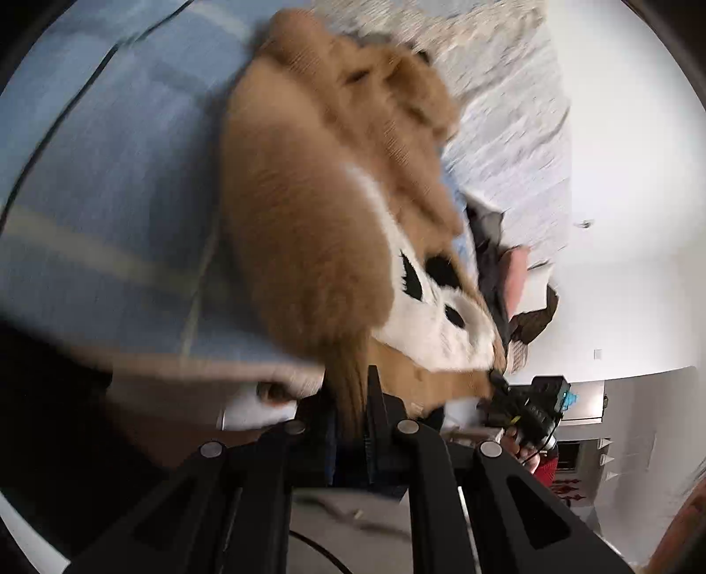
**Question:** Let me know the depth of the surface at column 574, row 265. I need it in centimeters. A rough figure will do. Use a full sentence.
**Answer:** From where the picture was taken, the surface at column 574, row 265 is about 159 cm away.

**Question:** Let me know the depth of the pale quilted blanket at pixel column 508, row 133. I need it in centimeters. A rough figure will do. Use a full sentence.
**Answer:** From where the picture was taken, the pale quilted blanket at pixel column 508, row 133 is about 58 cm away.

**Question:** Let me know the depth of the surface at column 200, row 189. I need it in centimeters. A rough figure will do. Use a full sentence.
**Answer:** From where the picture was taken, the surface at column 200, row 189 is about 15 cm away.

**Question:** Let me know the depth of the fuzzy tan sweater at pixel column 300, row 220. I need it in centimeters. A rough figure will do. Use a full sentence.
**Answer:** From where the picture was taken, the fuzzy tan sweater at pixel column 300, row 220 is about 11 cm away.

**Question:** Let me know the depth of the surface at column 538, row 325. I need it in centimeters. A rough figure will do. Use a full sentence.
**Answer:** From where the picture was taken, the surface at column 538, row 325 is about 174 cm away.

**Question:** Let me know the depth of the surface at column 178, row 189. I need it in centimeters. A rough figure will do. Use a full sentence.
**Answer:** From where the picture was taken, the surface at column 178, row 189 is about 14 cm away.

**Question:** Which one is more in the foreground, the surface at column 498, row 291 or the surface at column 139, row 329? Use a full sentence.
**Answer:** Between the surface at column 498, row 291 and the surface at column 139, row 329, the one that comes first in depth is the surface at column 139, row 329.

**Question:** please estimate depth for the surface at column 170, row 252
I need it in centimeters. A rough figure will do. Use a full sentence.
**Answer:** The depth of the surface at column 170, row 252 is 14 cm.

